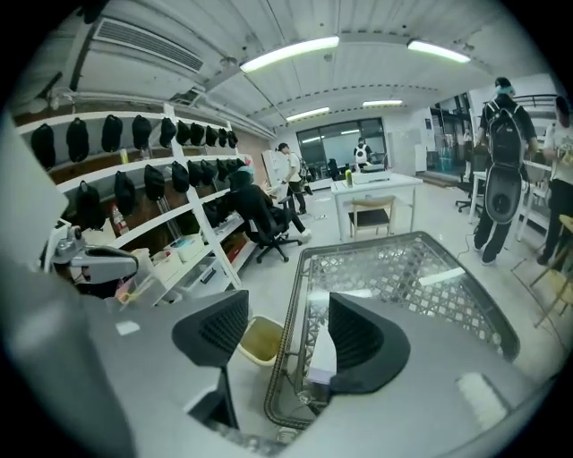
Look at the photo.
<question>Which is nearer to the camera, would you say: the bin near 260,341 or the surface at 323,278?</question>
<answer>Pretty sure it's the surface at 323,278.</answer>
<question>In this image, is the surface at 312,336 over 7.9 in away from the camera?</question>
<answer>yep</answer>
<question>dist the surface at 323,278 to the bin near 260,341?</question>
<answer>roughly 589 mm</answer>
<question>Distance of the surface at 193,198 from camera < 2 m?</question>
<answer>yep</answer>
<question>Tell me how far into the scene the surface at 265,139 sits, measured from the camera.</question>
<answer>Depth: 4382 mm.</answer>
